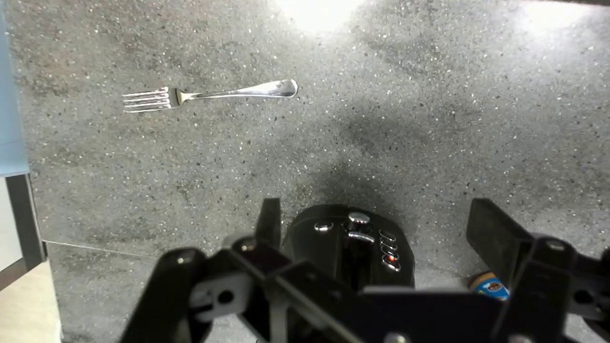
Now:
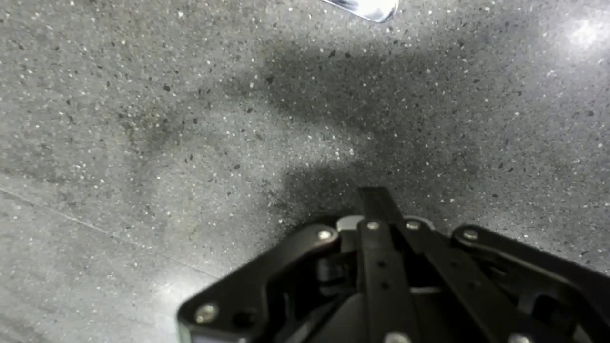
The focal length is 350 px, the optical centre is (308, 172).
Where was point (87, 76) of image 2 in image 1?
[157, 171]
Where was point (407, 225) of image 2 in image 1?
on the gripper
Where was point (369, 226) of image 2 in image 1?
on the gripper
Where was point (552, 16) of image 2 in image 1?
[374, 66]
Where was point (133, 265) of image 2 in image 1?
hidden
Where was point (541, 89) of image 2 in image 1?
[389, 101]
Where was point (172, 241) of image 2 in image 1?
hidden
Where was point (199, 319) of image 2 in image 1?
on the gripper
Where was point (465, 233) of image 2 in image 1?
on the gripper
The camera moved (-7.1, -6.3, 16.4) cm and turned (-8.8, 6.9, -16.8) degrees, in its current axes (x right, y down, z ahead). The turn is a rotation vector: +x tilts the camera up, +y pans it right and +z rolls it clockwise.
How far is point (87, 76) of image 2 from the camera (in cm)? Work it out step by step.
In image 1: (157, 171)
Lens distortion: small
Corrected for the turn = (157, 171) rotated by (8.8, -6.9, 16.8) degrees = (116, 61)
Shift in x = 116 - 87 = 29 px
Pixels from centre = 116 - 308 = -192 px
Depth = (focal length × move right - pixels from centre × move ahead) / shift = (350 × (-7.1) - (-192) × 16.4) / 29 = (-2485 - (-3148.8)) / 29 = 663.8 / 29 = 22.9 cm
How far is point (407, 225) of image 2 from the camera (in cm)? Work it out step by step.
In image 1: it moves with the camera, so can't triangulate
Estimated depth ≈ 12.9 cm
